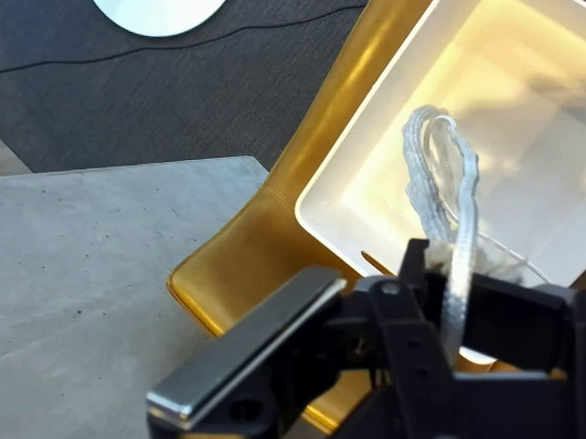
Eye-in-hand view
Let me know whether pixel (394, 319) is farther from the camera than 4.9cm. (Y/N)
Y
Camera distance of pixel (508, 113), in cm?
60.8cm.
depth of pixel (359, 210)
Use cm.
Looks like 70.3cm.
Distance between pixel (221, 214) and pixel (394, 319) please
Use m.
Looks like 0.964m.
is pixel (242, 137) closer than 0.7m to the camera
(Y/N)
N
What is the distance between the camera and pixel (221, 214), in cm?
About 105.3cm from the camera.
